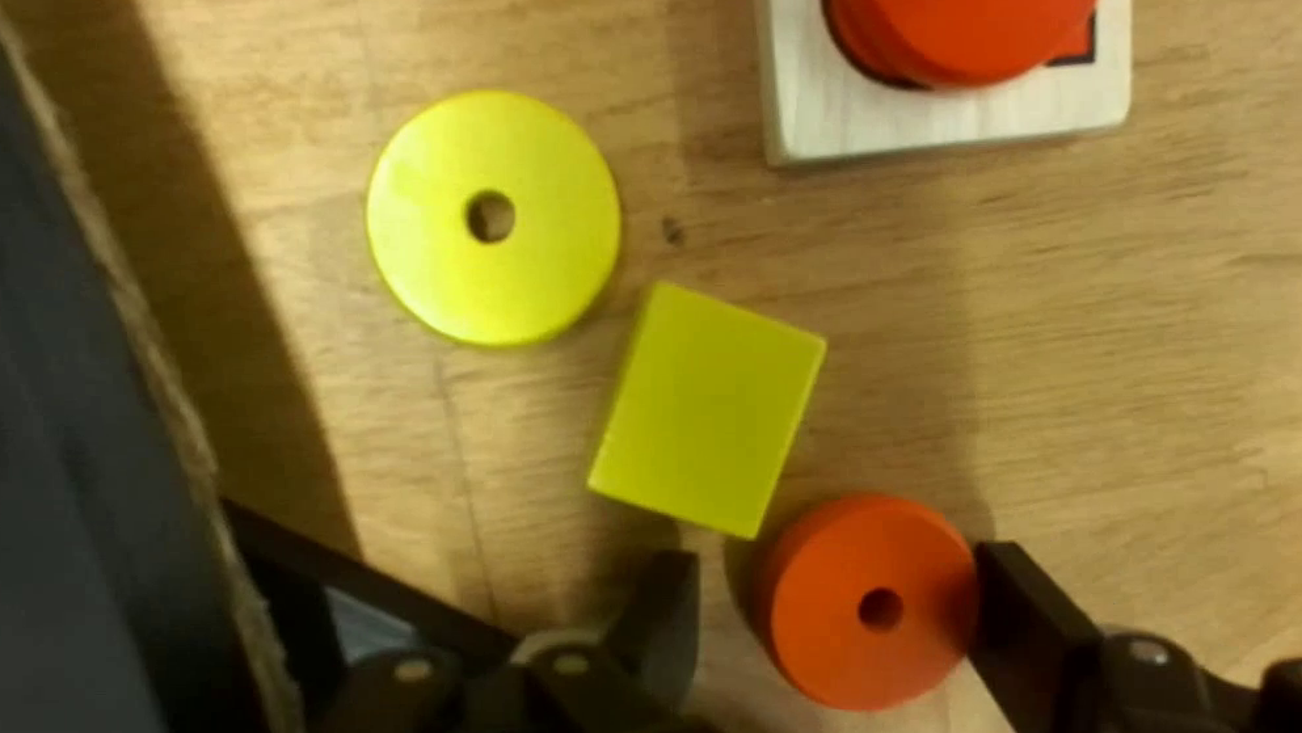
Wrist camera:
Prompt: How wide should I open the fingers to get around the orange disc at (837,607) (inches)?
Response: Close to 1.4 in.

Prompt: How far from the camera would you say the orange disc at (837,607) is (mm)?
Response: Around 154 mm.

